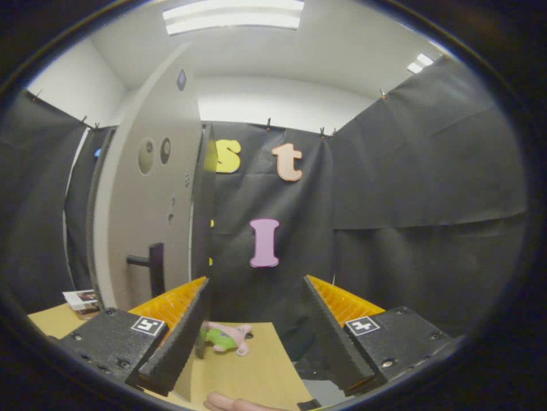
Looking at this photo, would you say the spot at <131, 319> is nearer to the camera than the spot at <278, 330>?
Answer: Yes
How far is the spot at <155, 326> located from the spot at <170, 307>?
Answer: About 3.2 centimetres
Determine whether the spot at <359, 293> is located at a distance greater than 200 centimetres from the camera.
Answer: No
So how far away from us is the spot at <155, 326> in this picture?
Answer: About 5.5 centimetres
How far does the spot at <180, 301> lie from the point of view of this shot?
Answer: About 9.8 centimetres
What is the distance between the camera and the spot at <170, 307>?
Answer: About 8.5 centimetres
